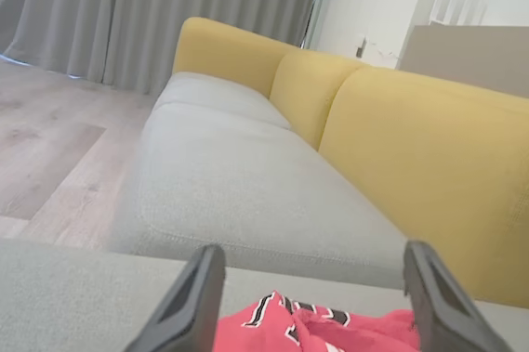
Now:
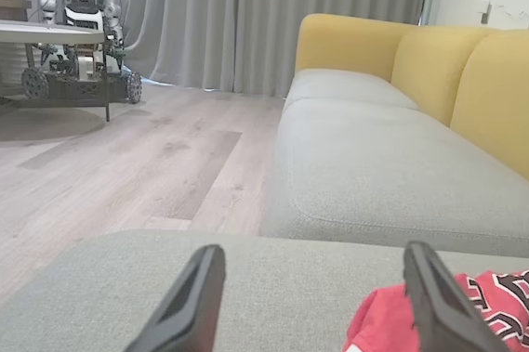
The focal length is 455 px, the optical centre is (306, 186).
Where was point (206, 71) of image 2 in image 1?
[73, 57]
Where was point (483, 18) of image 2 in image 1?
[358, 51]
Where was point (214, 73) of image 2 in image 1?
[82, 60]
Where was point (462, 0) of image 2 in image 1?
[342, 31]
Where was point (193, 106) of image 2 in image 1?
[53, 92]
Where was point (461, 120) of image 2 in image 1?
[328, 145]
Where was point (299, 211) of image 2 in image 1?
[145, 223]
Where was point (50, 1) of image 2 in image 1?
out of view
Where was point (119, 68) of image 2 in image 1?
out of view
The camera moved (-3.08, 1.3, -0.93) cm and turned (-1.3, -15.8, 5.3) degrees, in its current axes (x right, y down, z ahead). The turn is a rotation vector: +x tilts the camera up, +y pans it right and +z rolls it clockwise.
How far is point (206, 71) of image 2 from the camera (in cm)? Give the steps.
In image 1: (73, 57)
Lens distortion: small
Without the rotation = (73, 57) rotated by (1.3, 15.8, -5.3) degrees = (204, 73)
Parallax in x = 204 - 206 = -2 px, too small to triangulate
Depth ~ 365.0 cm
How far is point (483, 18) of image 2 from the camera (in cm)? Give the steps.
In image 1: (358, 51)
Lens distortion: small
Without the rotation = (358, 51) rotated by (1.3, 15.8, -5.3) degrees = (479, 19)
Parallax in x = 479 - 483 = -4 px, too small to triangulate
Depth ~ 220.2 cm
